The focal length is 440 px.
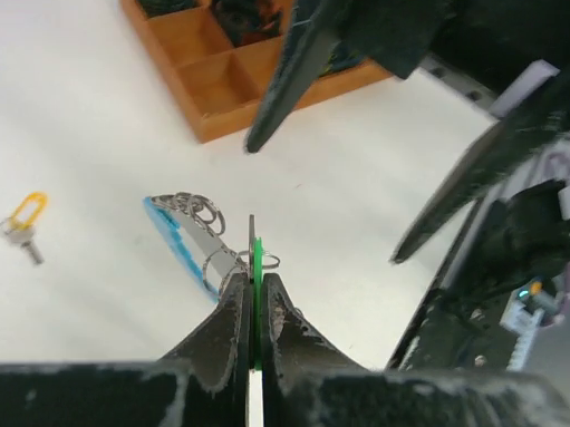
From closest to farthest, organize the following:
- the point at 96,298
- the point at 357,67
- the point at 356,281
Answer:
the point at 96,298
the point at 356,281
the point at 357,67

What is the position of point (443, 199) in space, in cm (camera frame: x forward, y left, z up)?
(17.1, -6.1, 0.5)

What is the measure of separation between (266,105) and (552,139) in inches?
4.16

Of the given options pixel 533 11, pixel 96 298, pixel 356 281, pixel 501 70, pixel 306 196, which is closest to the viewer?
pixel 533 11

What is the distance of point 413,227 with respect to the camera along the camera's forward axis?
0.18m

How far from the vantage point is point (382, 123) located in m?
0.65

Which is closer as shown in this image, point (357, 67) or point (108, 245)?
point (108, 245)

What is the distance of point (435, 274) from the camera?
1.822 ft

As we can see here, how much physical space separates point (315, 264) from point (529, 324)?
0.28 metres

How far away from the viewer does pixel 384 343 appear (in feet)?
1.64

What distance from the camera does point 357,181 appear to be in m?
0.59

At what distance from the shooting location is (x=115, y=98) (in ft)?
1.81

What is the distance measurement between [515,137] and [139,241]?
409 millimetres

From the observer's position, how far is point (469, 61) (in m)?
0.20

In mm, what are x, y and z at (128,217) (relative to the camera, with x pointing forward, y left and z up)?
(488, 178, -5)

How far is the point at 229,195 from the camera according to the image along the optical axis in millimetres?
532

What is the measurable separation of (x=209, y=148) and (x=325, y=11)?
403 mm

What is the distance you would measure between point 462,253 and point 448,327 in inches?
4.02

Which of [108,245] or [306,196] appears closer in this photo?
[108,245]

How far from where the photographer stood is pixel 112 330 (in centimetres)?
43.2

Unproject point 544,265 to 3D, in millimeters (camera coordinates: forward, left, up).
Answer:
(467, -273, -55)

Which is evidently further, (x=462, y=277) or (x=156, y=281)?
(x=462, y=277)

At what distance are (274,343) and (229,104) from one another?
53.5cm
